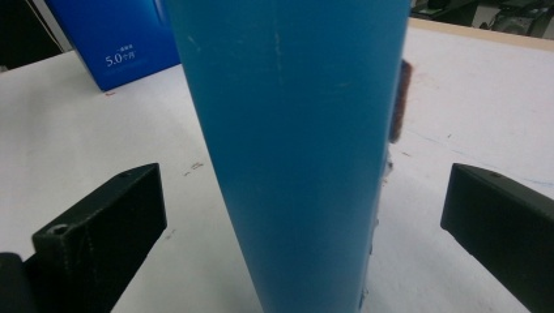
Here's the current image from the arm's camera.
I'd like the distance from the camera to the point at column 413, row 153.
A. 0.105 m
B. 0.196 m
B.
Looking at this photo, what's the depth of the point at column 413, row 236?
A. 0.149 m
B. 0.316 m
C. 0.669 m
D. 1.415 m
A.
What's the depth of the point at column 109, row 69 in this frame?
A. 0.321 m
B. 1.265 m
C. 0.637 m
A.
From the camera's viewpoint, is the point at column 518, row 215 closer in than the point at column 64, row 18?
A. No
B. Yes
B.
